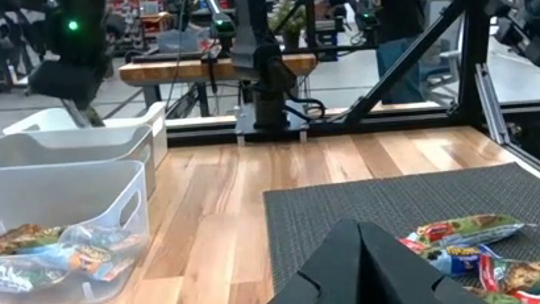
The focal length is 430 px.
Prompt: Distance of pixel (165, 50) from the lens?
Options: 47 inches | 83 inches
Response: 83 inches

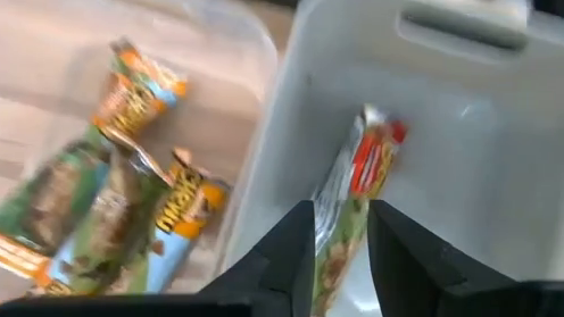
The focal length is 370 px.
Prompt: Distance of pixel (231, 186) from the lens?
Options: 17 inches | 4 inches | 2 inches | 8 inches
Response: 8 inches

